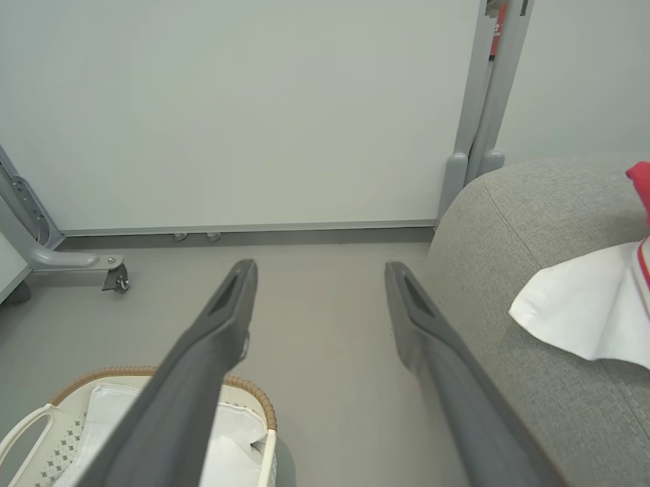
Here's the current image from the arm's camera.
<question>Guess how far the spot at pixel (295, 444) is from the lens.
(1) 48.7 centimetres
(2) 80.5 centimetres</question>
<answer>1</answer>
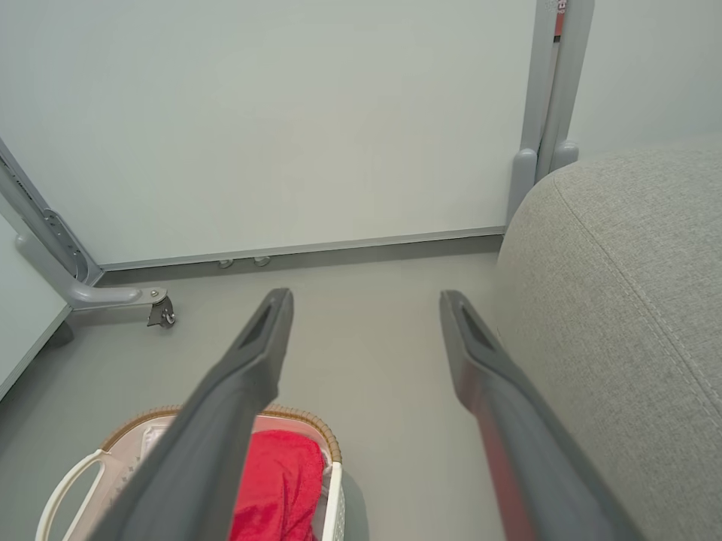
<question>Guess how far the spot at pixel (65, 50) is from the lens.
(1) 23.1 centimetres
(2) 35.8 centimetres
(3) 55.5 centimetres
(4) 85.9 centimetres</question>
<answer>3</answer>
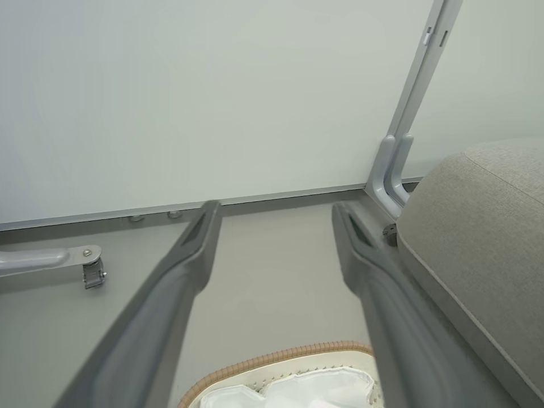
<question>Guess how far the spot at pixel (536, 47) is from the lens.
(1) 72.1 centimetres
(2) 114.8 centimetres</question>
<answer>1</answer>
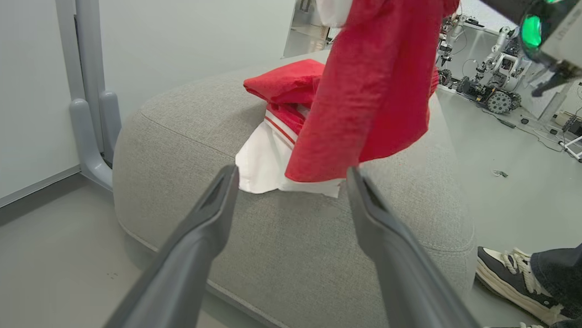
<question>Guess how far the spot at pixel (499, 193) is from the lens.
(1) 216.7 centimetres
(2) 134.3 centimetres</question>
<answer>2</answer>
